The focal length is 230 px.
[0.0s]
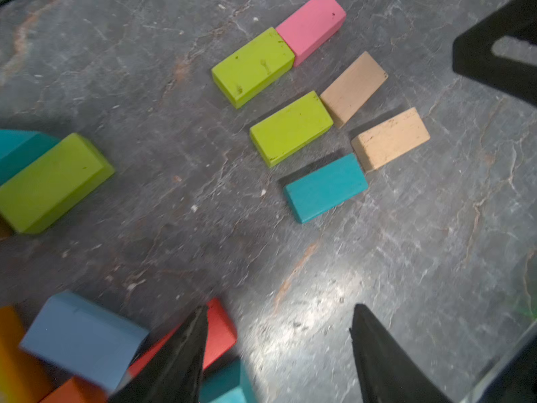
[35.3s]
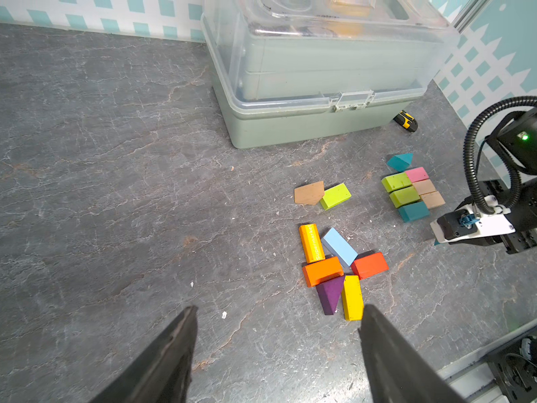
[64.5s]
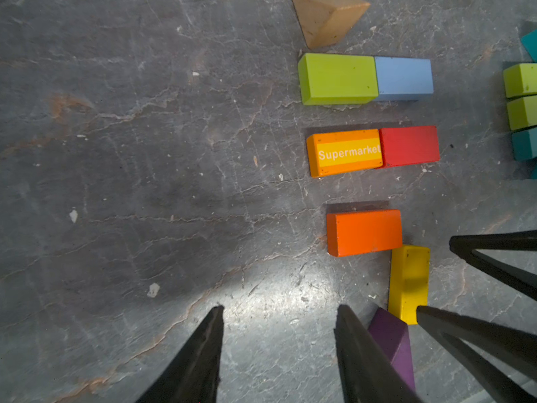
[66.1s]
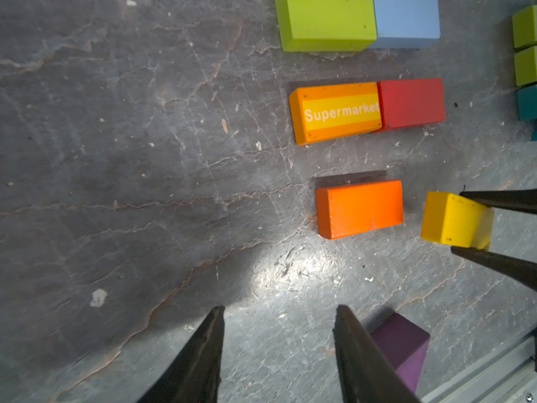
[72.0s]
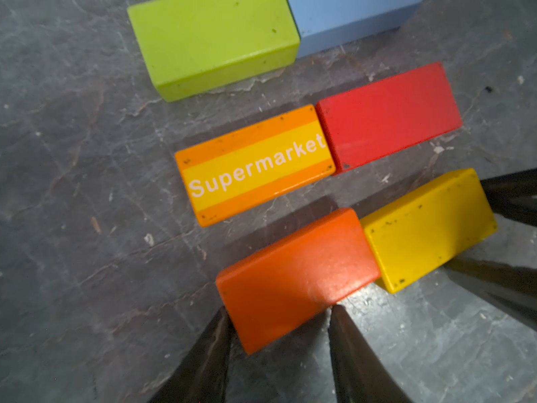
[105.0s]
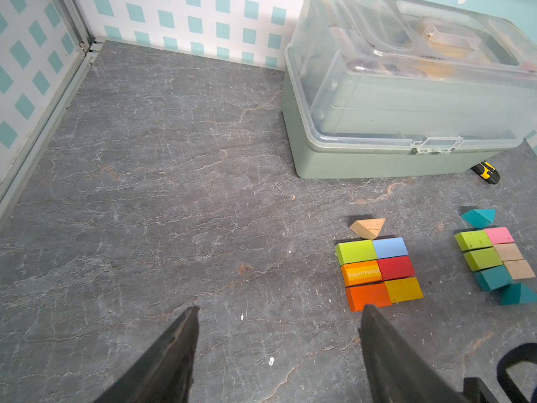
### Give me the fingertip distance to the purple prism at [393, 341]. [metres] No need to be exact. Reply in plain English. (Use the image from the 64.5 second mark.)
The purple prism at [393, 341] sits 0.13 metres from the gripper's fingertips.

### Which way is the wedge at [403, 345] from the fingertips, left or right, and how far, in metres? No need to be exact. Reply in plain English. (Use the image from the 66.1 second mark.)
The lateral shift required before the jaws line up with the wedge at [403, 345] is 0.09 metres to the right.

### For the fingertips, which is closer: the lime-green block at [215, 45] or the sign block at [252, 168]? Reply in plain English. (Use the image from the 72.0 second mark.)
Of the lime-green block at [215, 45] and the sign block at [252, 168], the one closer to the gripper's fingertips is the sign block.

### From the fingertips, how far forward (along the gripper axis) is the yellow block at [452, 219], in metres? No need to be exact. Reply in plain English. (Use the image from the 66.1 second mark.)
Along where the gripper points, the separation between its tips and the yellow block at [452, 219] is 0.06 metres.

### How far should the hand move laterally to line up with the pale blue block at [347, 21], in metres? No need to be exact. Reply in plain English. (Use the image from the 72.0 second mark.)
To be in line with the pale blue block at [347, 21], the fingertips should slide 0.03 metres to the right.

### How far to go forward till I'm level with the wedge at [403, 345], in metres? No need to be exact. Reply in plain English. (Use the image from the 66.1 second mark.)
The approach-axis offset between the TCP and the wedge at [403, 345] is 0.03 metres.

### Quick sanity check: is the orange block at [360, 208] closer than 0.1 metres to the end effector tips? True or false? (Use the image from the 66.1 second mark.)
true

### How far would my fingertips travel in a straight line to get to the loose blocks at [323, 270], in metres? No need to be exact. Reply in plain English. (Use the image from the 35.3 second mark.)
The gap between the jaw tips and the loose blocks at [323, 270] is about 0.27 metres.

